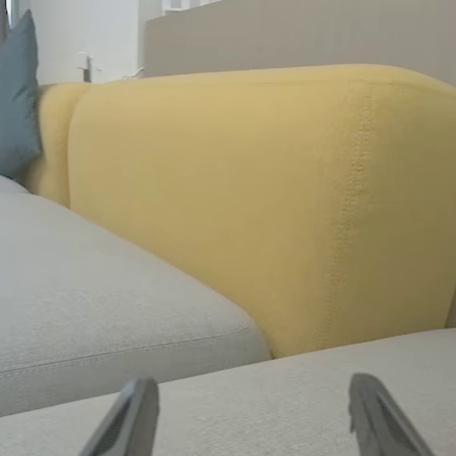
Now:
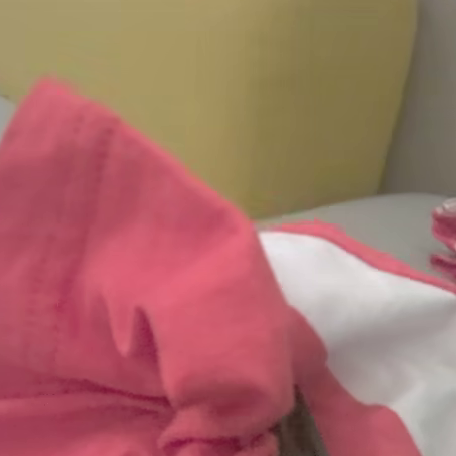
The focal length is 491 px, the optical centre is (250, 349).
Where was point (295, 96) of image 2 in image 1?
[373, 234]
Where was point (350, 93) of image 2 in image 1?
[424, 232]
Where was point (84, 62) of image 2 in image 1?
[175, 197]
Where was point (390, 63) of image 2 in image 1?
out of view
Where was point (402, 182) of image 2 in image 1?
out of view
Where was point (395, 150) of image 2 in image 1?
out of view
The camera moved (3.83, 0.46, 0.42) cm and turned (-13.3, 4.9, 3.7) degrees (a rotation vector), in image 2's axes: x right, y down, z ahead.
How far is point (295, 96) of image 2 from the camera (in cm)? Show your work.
Match in image 1: (373, 234)
Lens distortion: small
Without the rotation = (373, 234) rotated by (13.3, -4.9, -3.7) degrees = (326, 101)
Disparity in x = 326 - 295 = 31 px
Pixels from centre = 326 - 250 = 76 px
Depth = (focal length * move right - pixels from centre * move ahead) / disparity = (491 * 3.83 - 76 * 0.42) / 31 = (1880.53 - 31.92) / 31 = 1848.61 / 31 = 59.6 cm
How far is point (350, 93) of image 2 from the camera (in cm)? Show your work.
Match in image 1: (424, 232)
Lens distortion: small
Without the rotation = (424, 232) rotated by (13.3, -4.9, -3.7) degrees = (379, 96)
Disparity in x = 379 - 350 = 29 px
Pixels from centre = 379 - 250 = 129 px
Depth = (focal length * move right - pixels from centre * move ahead) / disparity = (491 * 3.83 - 129 * 0.42) / 29 = (1880.53 - 54.18) / 29 = 1826.35 / 29 = 63.0 cm
